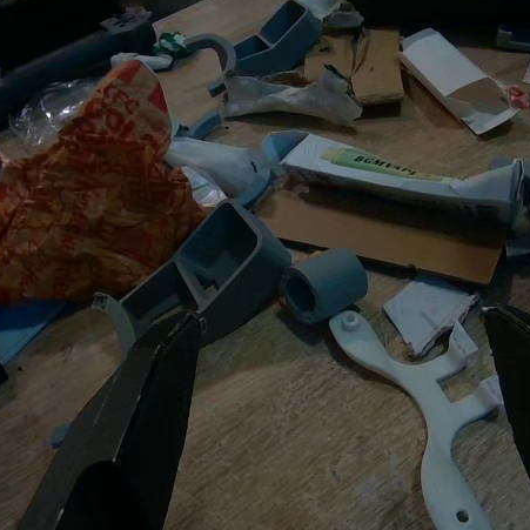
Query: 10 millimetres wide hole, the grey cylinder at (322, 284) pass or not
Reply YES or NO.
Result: NO
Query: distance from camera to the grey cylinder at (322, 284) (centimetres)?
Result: ~21.1 centimetres
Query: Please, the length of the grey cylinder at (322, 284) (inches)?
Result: ~1.6 inches
